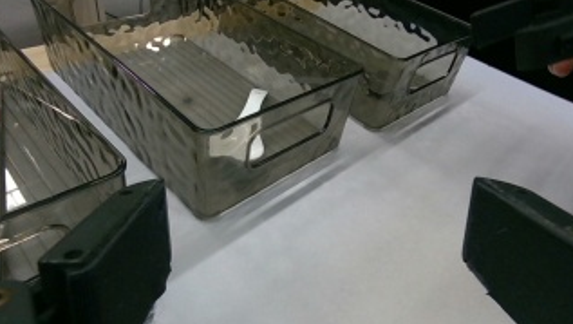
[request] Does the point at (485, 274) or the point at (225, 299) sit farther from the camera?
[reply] point at (225, 299)
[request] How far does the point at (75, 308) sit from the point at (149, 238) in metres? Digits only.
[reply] 0.023
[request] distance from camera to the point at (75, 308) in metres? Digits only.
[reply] 0.060
